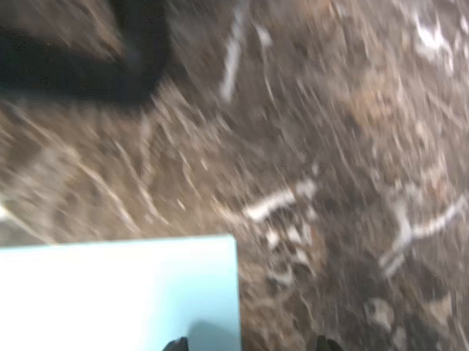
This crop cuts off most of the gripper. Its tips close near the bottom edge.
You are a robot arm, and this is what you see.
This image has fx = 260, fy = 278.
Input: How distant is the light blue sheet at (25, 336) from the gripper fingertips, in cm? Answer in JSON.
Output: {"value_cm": 8.2}
